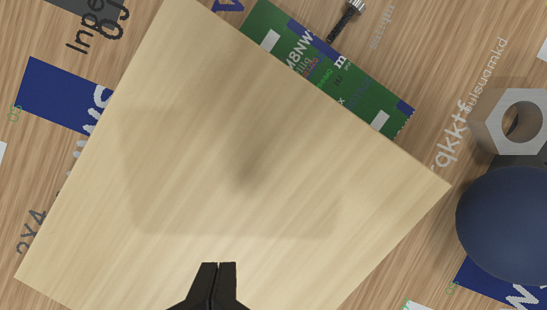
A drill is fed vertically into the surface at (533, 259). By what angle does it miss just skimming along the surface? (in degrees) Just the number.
66
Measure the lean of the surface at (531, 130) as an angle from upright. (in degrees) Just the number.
0
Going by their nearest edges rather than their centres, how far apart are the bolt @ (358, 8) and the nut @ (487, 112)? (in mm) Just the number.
91
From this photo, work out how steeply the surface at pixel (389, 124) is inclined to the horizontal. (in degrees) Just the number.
0
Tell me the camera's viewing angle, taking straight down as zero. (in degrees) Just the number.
10
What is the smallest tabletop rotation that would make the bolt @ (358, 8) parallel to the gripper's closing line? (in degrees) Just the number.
52
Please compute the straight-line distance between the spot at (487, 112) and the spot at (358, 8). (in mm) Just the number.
97
